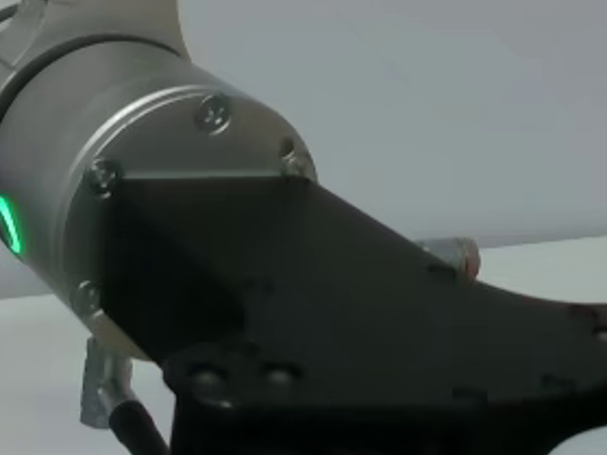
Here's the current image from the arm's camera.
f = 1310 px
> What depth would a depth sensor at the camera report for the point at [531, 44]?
approximately 74.5 cm
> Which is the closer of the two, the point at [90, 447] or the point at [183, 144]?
the point at [183, 144]
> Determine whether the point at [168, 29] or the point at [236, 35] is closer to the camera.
the point at [168, 29]
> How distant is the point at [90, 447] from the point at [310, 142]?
approximately 24.0 cm
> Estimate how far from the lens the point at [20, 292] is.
approximately 75.1 cm
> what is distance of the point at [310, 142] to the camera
approximately 74.8 cm
